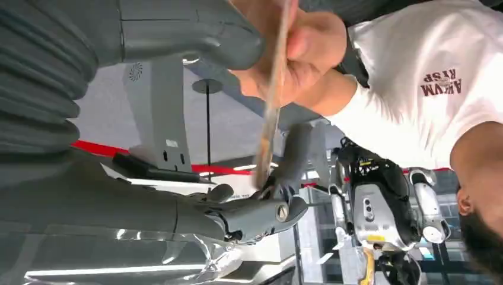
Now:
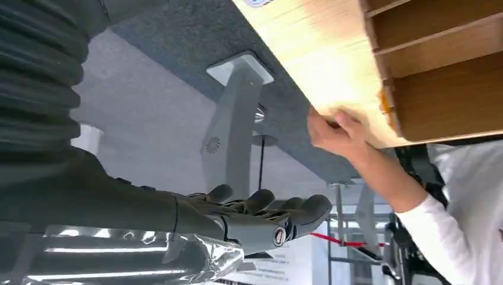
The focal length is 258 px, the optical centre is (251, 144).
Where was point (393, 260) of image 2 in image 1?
[339, 180]
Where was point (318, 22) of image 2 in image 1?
out of view
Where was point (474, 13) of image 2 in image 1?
out of view
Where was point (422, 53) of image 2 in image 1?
out of view
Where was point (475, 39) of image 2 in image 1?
out of view
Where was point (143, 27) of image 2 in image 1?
out of view
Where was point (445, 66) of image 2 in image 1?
out of view
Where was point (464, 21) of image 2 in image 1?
out of view
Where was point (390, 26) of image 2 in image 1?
out of view
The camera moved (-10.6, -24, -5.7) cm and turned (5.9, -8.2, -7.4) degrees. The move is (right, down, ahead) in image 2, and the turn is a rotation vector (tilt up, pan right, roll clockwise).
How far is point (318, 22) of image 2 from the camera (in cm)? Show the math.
Match in image 1: out of view, so can't triangulate
Estimated depth ≈ 27.4 cm
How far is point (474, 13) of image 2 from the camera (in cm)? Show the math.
Match in image 1: out of view, so can't triangulate
Estimated depth ≈ 14.2 cm
